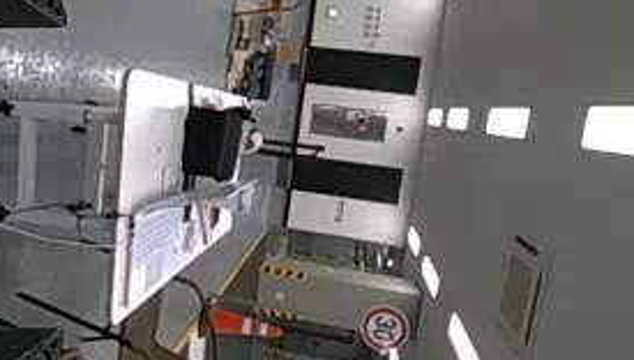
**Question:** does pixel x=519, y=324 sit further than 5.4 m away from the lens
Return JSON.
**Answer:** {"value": false}

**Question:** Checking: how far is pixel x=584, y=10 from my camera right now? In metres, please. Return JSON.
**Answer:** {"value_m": 3.92}

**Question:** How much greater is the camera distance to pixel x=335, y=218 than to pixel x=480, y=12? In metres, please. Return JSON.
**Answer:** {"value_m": 3.14}

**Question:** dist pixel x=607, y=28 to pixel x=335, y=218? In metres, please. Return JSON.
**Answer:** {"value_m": 7.21}

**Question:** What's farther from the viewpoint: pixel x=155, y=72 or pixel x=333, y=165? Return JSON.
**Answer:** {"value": "pixel x=333, y=165"}

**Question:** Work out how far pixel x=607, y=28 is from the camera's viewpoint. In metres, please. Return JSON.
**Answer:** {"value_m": 3.50}

